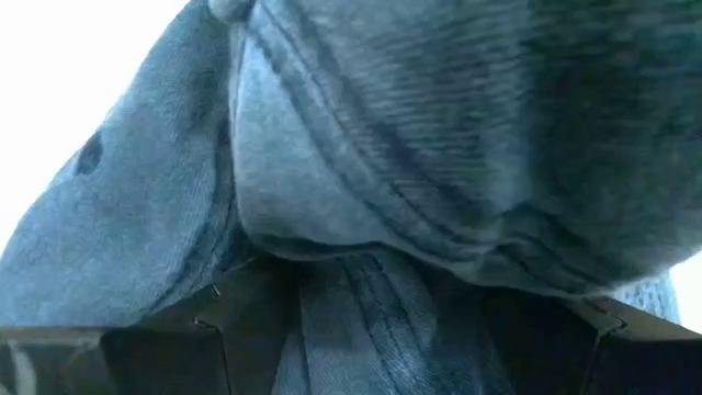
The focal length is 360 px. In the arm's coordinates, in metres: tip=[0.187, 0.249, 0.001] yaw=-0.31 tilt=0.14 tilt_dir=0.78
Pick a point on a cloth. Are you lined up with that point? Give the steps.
Cloth: at (368, 296)
Where the gripper would land: (386, 263)
Offset right in the picture ≈ -0.007 m
Offset up in the picture ≈ -0.001 m
Picture right, in the arm's axes = (cos(yaw), sin(yaw)) = (cos(-0.31), sin(-0.31)) = (0.952, -0.305)
Picture up, in the arm's axes = (-sin(yaw), cos(yaw)) = (0.305, 0.952)
Move = offset right × picture right + offset up × picture up = -0.007 × (0.952, -0.305) + (-0.001) × (0.305, 0.952) = (-0.007, 0.001) m
Target = tip + move = (0.187, 0.249) + (-0.007, 0.001) = (0.180, 0.250) m
Length of the move = √((-0.007)² + 0.001²) = 0.007 m
Lined up (within 0.02 m)? 0.007 < 0.02, so yes
